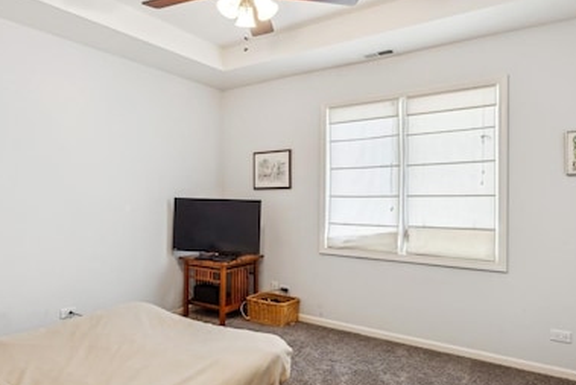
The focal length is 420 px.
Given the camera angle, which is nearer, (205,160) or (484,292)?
(484,292)

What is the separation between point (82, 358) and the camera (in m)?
2.19

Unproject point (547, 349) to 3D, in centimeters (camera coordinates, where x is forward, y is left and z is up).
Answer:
(312, -190, -115)

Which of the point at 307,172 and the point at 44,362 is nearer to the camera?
the point at 44,362

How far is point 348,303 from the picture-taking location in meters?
4.08

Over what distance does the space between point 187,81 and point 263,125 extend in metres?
0.96

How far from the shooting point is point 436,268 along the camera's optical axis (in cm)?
362

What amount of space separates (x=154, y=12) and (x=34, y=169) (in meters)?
1.61

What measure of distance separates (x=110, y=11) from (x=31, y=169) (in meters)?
1.38

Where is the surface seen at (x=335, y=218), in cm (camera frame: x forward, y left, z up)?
(428, -47, -26)

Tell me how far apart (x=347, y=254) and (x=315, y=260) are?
37 cm

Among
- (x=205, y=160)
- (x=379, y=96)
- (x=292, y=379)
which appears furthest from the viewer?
(x=205, y=160)

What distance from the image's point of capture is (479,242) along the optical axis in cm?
347

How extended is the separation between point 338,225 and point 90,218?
91.0 inches

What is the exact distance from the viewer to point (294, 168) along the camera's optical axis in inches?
177

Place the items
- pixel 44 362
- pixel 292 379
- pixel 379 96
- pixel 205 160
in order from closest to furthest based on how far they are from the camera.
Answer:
pixel 44 362 < pixel 292 379 < pixel 379 96 < pixel 205 160

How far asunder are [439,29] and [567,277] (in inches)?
81.0

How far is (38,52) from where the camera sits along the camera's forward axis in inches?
132

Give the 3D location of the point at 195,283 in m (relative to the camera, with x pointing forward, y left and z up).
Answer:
(4.59, 1.01, -1.00)

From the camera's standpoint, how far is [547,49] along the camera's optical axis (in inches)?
125

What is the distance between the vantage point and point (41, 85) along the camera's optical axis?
3.37 m

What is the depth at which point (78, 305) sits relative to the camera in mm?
3600
